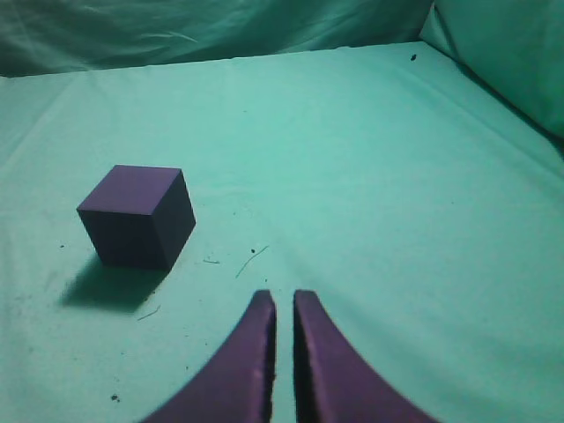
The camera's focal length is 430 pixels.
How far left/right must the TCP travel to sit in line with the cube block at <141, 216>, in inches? 3.5 inches left, more or less.
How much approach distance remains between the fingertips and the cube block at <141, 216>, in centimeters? The cube block at <141, 216> is 16.1 centimeters ahead.
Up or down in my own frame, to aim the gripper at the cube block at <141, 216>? Move the gripper down.
